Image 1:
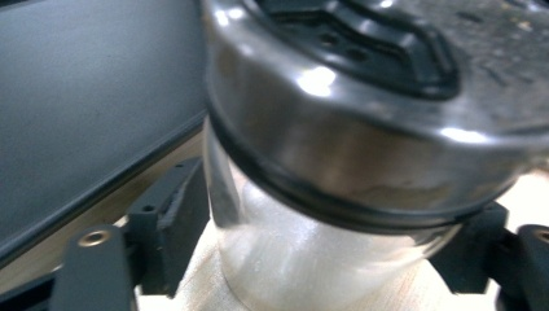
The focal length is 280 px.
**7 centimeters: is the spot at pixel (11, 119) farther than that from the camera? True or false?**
true

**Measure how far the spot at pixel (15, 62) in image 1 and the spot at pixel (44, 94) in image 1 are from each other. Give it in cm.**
around 3.6 centimeters

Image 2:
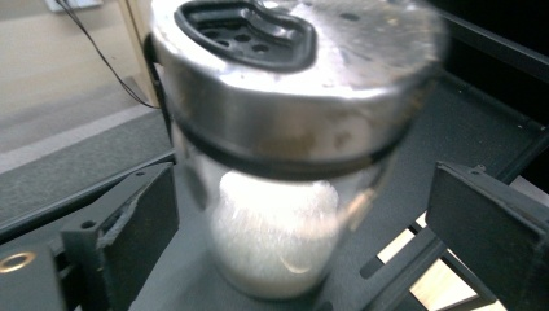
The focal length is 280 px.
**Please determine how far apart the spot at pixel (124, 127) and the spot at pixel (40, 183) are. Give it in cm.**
around 43.8 centimeters

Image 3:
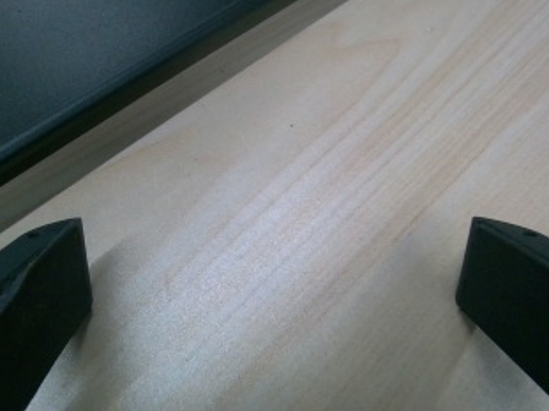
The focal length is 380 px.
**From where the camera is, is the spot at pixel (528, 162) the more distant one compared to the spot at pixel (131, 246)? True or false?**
true

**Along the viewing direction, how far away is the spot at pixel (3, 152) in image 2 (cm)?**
around 130.2 centimeters

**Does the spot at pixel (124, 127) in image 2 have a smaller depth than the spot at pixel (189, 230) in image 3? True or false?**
false

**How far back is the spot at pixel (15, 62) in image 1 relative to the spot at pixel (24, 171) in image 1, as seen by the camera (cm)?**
around 4.2 centimeters

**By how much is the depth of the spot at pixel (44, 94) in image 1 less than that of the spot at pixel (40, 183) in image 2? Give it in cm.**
107.3 centimeters

